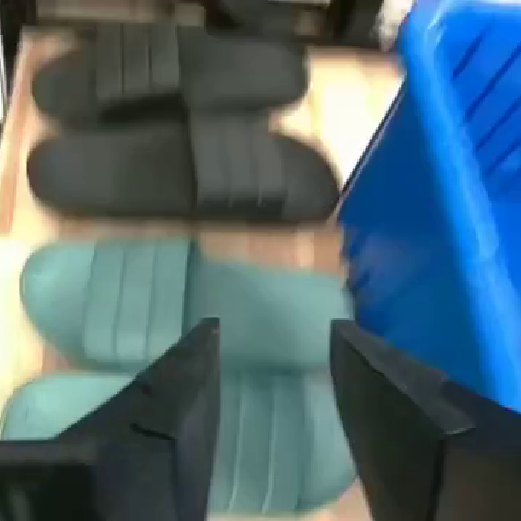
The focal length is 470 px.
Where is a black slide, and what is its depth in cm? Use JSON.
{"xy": [143, 70], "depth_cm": 42.9}
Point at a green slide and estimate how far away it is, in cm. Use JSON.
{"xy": [117, 294], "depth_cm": 34.5}
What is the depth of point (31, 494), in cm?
3.5
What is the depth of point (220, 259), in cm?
40.9
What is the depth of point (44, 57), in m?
0.481
